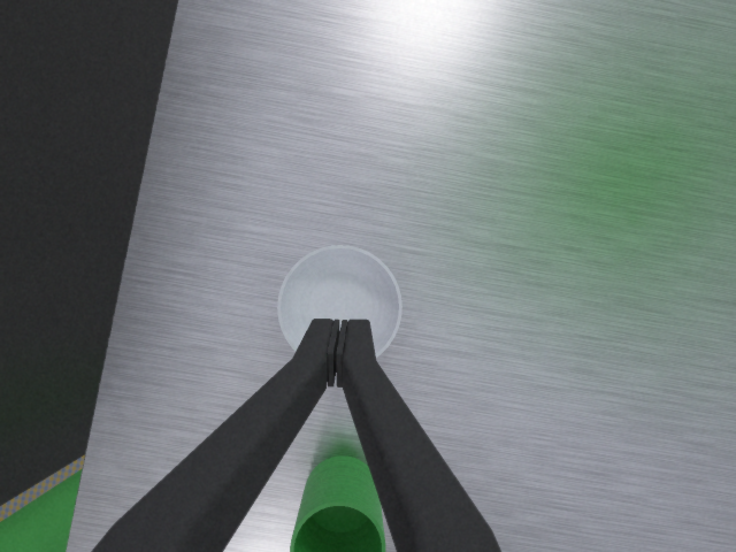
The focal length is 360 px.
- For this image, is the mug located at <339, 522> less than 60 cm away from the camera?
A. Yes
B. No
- A
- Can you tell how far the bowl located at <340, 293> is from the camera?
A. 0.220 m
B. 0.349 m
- B
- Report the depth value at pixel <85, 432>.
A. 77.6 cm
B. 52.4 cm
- A
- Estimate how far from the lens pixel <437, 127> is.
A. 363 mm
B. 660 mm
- A
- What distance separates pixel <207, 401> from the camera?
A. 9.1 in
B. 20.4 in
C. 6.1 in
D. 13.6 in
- D
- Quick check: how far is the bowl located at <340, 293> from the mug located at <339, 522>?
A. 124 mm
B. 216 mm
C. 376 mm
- B
